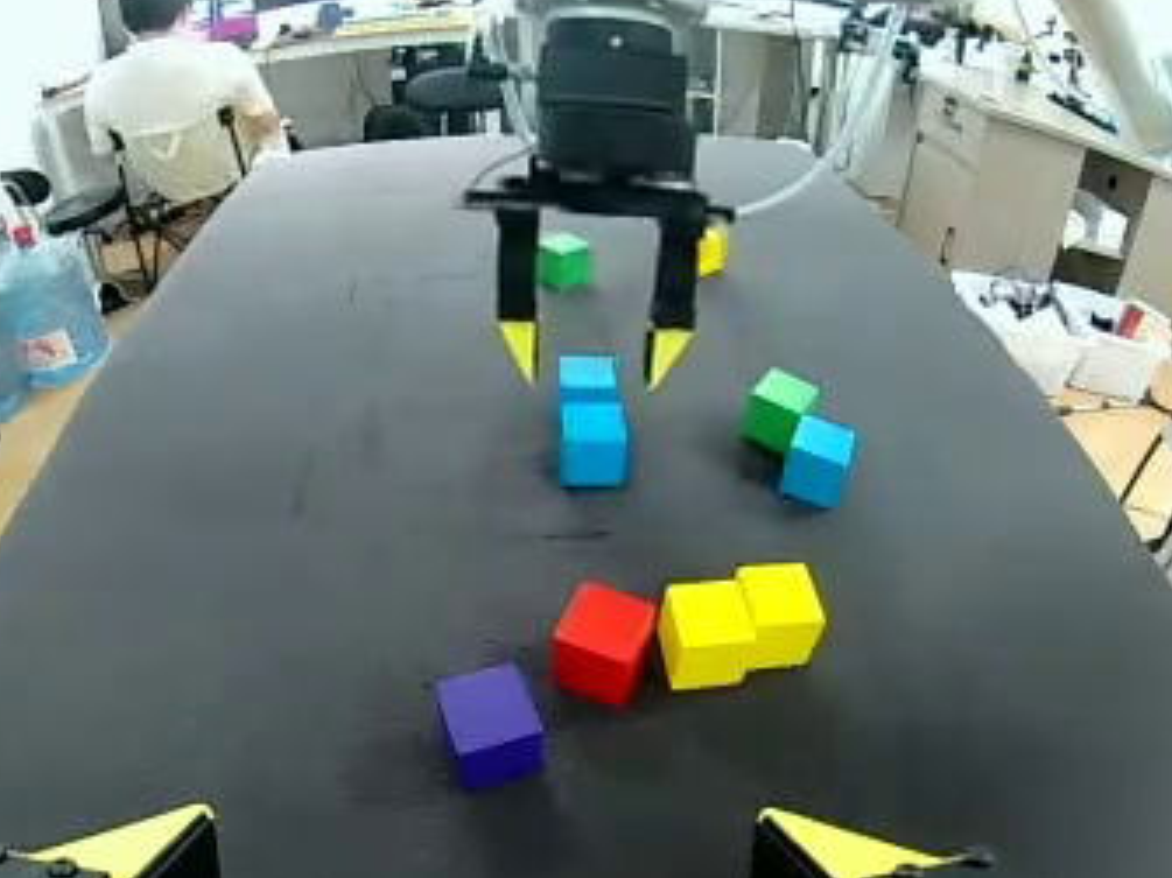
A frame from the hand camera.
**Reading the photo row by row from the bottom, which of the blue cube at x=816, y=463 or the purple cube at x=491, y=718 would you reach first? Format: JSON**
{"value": "the purple cube"}

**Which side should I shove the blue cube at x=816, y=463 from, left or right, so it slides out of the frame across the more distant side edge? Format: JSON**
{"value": "right"}

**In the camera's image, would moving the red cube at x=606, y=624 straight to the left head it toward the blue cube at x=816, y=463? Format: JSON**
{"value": "no"}

